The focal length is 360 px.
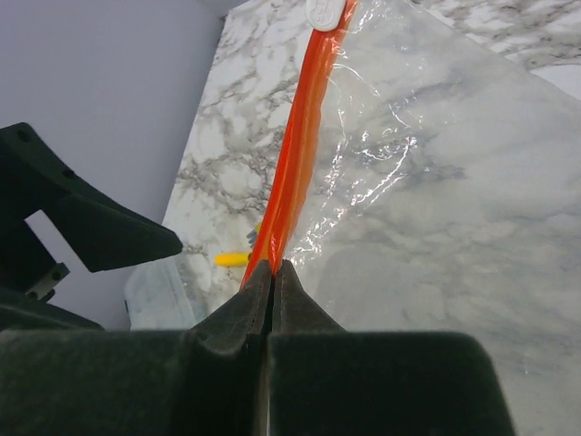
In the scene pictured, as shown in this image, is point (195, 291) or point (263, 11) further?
point (263, 11)

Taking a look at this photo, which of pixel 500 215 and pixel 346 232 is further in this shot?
pixel 346 232

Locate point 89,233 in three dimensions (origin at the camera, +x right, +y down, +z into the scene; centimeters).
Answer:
(-12.1, 0.9, 21.7)

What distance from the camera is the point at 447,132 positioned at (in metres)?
0.35

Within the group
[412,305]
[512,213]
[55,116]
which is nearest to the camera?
[512,213]

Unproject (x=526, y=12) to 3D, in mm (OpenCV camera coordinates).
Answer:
(213, -185, 324)

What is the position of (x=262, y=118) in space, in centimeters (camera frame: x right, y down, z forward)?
(-4.4, -15.5, 56.4)

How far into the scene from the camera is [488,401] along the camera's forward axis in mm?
30

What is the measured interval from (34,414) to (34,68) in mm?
734

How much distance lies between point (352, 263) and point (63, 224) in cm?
26.6

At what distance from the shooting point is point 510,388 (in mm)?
263

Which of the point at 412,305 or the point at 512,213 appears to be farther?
the point at 412,305

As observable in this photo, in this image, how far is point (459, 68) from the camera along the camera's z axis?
0.35 m

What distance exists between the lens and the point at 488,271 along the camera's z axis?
0.29 meters

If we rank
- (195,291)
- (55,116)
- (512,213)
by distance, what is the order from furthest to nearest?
1. (55,116)
2. (195,291)
3. (512,213)

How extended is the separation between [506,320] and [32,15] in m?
0.77

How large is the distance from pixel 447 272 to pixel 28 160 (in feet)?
1.03

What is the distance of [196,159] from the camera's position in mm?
676

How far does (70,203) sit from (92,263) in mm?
43

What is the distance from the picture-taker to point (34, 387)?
0.101 ft

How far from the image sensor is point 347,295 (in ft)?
1.24

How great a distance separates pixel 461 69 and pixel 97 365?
15.87 inches

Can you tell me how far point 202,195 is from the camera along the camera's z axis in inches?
24.81
